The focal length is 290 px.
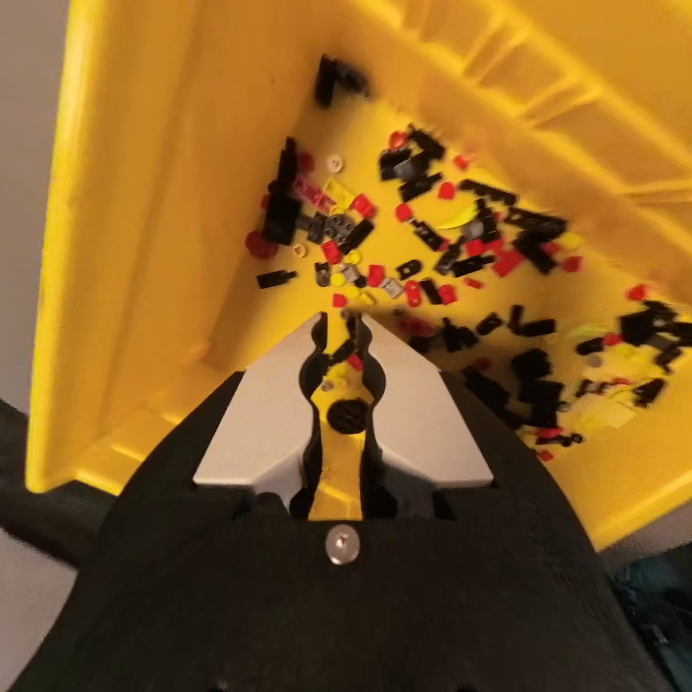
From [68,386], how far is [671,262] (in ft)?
0.80

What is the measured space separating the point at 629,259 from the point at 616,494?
13.9 centimetres

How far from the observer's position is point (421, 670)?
38 millimetres

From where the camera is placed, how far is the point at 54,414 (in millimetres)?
102

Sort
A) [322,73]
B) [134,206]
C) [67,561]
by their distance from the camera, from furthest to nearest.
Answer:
[67,561], [322,73], [134,206]

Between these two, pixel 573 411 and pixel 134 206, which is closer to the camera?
pixel 134 206

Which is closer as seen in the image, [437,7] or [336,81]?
[437,7]

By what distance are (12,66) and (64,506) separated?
6.960 feet

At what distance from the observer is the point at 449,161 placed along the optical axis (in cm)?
14.4

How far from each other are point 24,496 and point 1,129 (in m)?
2.20

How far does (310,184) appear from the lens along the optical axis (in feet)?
0.49

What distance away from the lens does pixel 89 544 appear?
161.9cm

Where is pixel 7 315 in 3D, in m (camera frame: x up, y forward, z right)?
(0.021, 0.200, -0.233)

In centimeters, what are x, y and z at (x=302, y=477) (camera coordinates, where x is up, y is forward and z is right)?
(-3.2, 7.0, -1.0)

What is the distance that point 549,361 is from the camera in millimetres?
182

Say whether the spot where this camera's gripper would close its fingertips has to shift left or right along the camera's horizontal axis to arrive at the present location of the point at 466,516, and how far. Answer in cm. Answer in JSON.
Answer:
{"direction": "right", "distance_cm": 2.4}

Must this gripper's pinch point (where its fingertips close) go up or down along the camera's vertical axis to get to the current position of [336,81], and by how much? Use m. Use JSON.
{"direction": "up", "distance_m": 0.108}

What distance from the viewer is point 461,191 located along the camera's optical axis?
149 mm

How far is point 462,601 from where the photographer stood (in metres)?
0.04

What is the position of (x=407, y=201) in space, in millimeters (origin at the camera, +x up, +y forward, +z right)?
(76, 153, 32)

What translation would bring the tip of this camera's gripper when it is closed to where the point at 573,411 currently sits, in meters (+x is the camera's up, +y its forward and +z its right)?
(-0.059, 0.042, 0.152)

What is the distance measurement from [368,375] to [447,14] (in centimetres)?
10.6

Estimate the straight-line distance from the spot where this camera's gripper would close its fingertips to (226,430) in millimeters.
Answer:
91

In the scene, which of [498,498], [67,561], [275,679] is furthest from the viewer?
[67,561]

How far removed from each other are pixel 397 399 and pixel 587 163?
0.10 meters

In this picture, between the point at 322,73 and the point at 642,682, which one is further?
the point at 322,73

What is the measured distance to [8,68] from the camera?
0.14 metres
